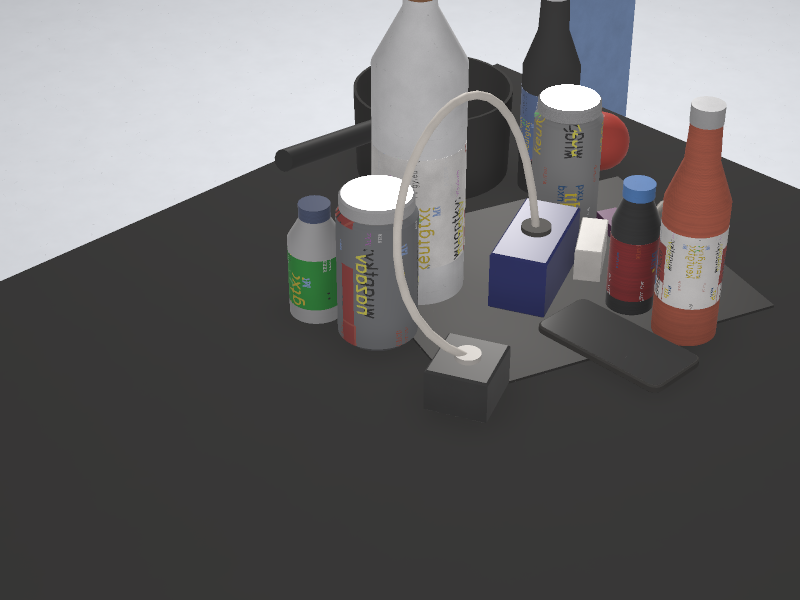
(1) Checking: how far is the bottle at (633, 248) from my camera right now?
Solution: 151 centimeters
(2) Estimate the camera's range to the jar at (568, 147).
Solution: 159 centimeters
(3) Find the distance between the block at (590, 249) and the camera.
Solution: 158 centimeters
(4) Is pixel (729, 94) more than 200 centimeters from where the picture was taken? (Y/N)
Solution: Y
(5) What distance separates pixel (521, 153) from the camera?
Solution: 150 centimeters
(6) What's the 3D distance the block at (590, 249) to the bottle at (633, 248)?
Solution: 8 centimeters
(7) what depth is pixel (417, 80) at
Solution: 143 centimeters
